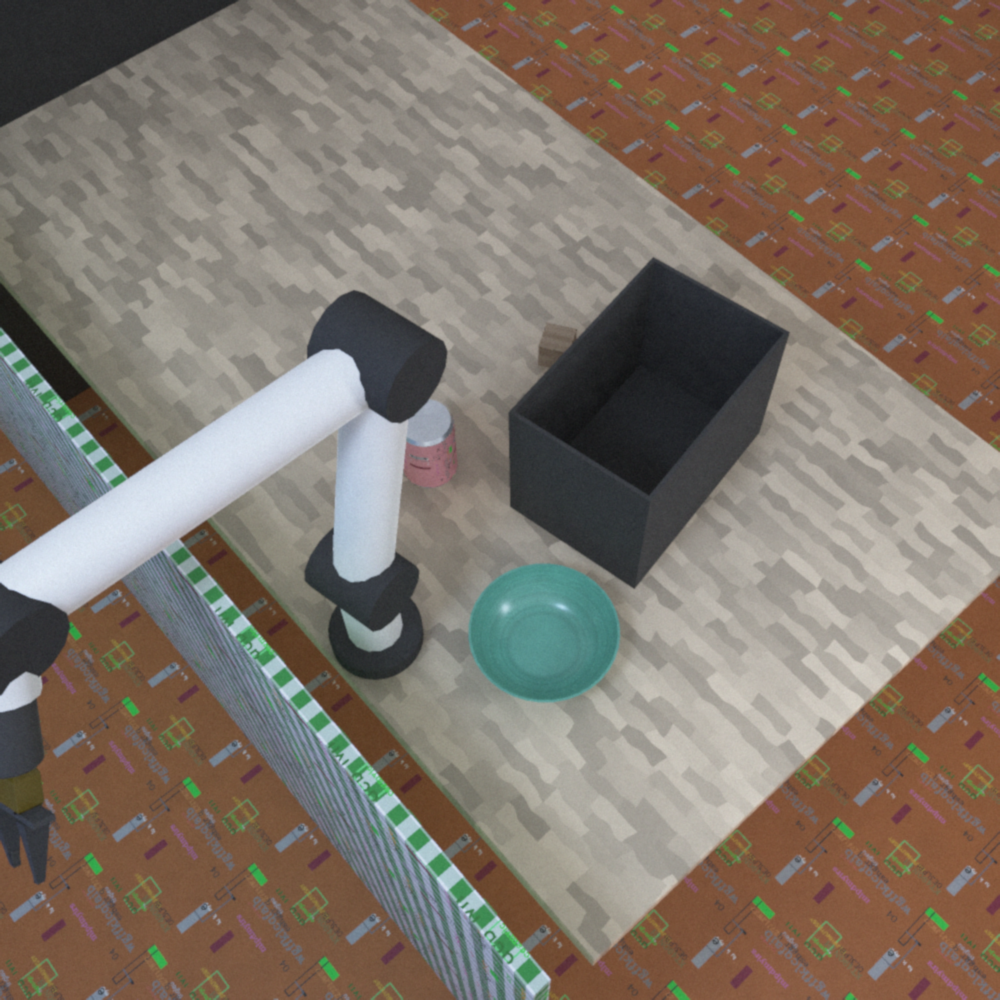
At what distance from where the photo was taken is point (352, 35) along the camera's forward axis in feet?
6.834

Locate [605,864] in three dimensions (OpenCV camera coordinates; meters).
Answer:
(0.119, 0.411, 1.359)

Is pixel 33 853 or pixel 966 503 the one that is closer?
pixel 33 853

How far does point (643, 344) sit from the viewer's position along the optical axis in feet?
5.473

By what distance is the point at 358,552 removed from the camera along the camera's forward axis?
1275mm

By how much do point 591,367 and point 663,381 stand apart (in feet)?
0.612

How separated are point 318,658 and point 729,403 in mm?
1078

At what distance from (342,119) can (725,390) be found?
0.818 m

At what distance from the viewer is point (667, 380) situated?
169.3 cm

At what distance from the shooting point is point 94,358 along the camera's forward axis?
1.735m

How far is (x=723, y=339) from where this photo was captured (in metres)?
1.546

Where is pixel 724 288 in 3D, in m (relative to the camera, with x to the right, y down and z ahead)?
(0.332, -0.313, 1.783)

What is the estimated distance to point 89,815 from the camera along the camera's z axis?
6.784 feet

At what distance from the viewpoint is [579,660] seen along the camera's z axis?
148.0 centimetres

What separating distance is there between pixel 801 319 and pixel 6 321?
1.457m

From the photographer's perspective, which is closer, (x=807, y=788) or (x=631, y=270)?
(x=631, y=270)

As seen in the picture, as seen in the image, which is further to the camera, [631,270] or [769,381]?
[631,270]
